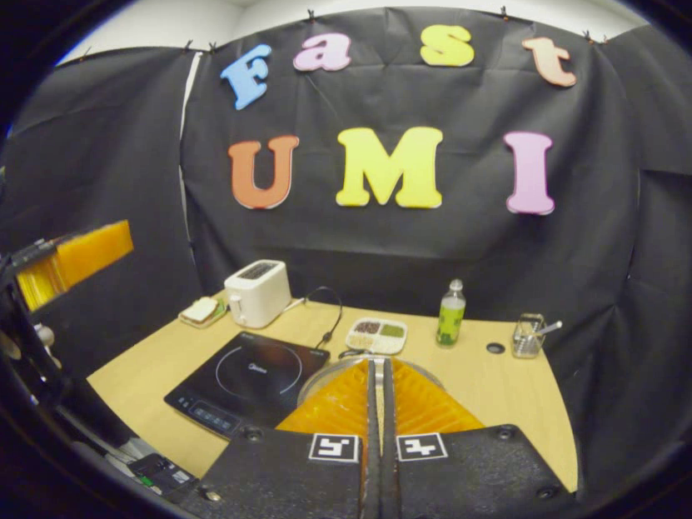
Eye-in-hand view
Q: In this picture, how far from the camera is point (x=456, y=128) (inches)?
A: about 28.0 in
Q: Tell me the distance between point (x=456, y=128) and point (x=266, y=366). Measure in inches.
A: about 36.7 in
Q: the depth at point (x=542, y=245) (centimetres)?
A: about 70.3 cm
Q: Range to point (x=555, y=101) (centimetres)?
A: about 52.4 cm
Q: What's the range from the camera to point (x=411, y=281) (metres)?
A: about 0.899 m
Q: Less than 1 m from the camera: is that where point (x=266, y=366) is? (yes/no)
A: yes
